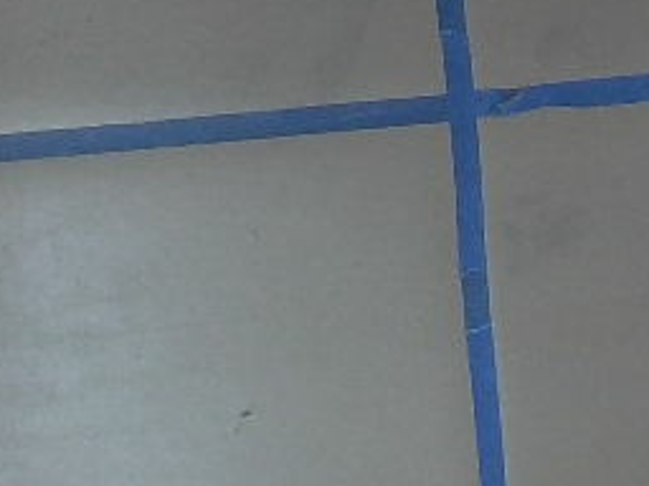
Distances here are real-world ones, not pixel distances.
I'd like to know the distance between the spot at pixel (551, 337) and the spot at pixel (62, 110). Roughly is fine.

~20 cm.

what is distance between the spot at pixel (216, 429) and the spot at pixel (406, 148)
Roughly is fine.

~13 cm.

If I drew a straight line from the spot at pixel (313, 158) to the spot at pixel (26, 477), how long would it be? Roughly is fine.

~17 cm.

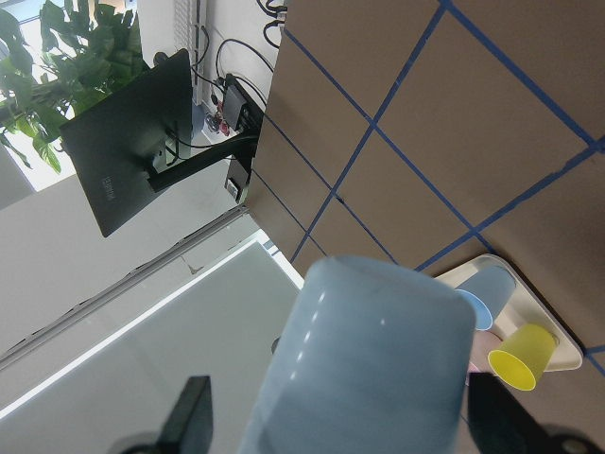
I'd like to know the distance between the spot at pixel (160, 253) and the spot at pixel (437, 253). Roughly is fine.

~81 cm.

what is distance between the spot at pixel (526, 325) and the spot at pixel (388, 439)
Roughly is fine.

~67 cm.

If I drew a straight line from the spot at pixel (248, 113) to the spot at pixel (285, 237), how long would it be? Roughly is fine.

~37 cm.

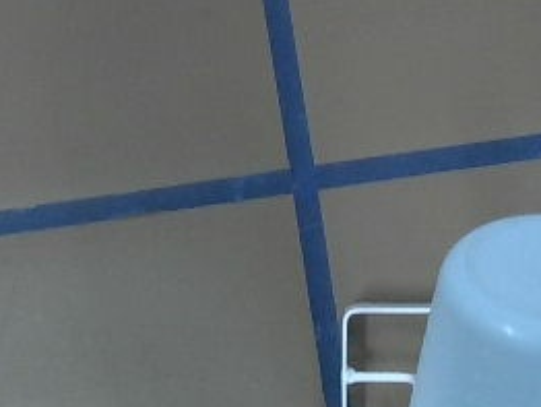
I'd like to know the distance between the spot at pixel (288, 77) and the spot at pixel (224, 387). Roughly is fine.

~13 cm.

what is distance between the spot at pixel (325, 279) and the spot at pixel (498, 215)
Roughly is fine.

~7 cm.

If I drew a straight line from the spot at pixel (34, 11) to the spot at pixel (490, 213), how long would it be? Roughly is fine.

~20 cm.

